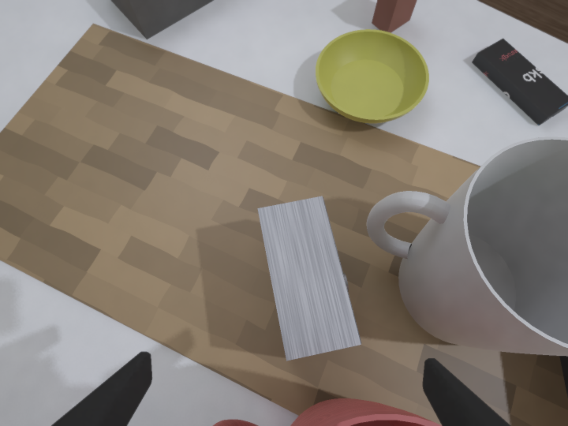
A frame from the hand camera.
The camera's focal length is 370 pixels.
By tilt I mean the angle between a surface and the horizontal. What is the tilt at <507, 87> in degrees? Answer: 89
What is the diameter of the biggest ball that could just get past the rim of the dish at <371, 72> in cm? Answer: 8.2
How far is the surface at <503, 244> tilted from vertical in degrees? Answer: 6
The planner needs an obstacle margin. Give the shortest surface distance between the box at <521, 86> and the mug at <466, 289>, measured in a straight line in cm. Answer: 11.2
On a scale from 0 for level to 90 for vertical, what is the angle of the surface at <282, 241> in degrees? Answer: 0
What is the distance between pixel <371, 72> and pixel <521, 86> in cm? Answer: 11.7
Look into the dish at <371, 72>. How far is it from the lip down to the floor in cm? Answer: 1.8
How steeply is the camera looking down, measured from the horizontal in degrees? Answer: 69
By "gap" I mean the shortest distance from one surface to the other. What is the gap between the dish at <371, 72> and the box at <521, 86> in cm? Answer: 5.5
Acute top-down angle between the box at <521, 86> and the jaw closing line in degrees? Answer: 56
